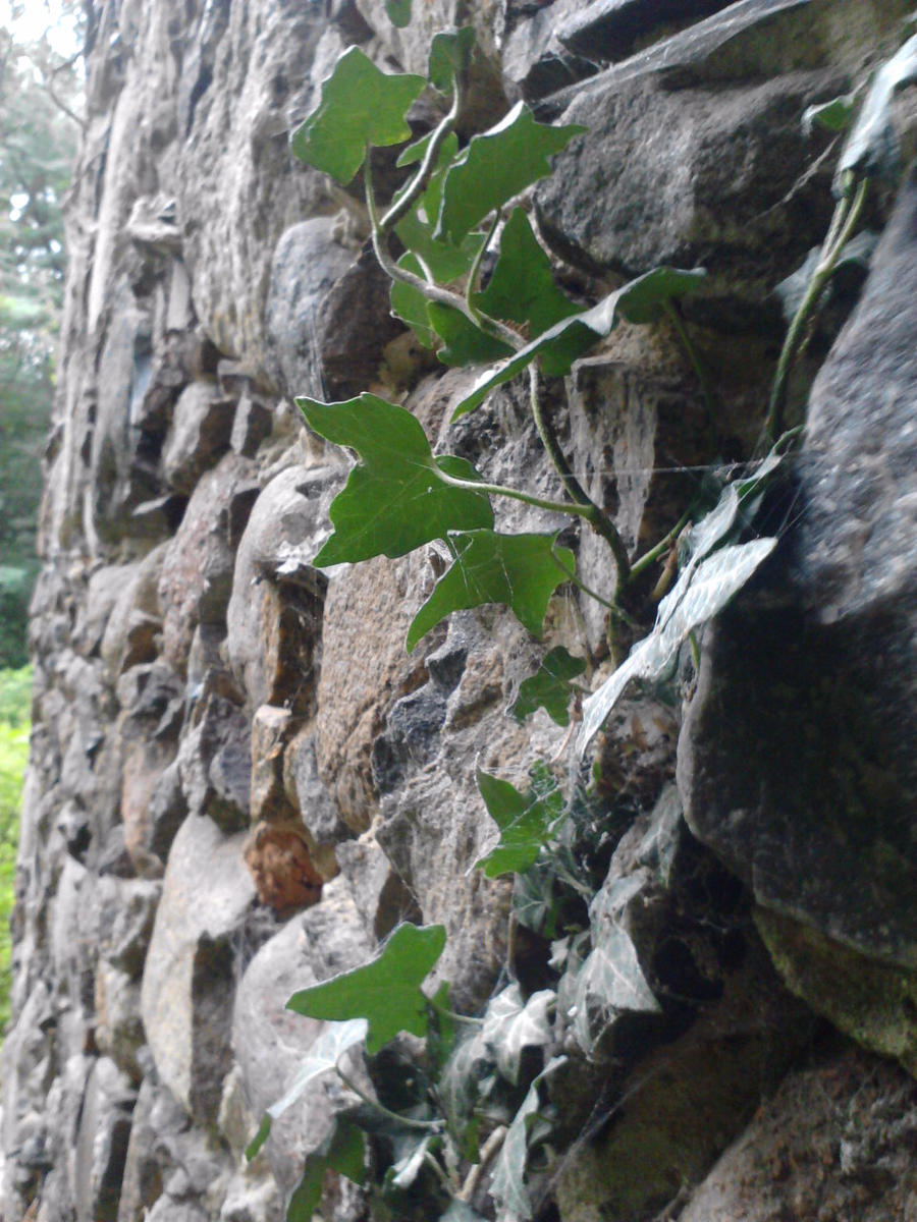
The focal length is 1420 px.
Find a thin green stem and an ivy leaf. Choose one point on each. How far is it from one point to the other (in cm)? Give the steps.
Thin green stem: pixel (811, 300), depth ≈ 38.1 cm
Ivy leaf: pixel (589, 329), depth ≈ 40.6 cm
Gap in the image plane ≈ 5.7 cm
Depth gap = 40.6 − 38.1 = 2.5 cm
Straight-line distance = √(gap in the image plane² + depth gap²) = √(5.7² + 2.5²) = 6.2 cm
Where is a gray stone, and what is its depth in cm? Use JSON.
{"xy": [196, 964], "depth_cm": 74.5}
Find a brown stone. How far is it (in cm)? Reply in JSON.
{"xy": [282, 868], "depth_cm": 69.7}
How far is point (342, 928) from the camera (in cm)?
62.0
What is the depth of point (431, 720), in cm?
52.8
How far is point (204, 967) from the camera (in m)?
0.745
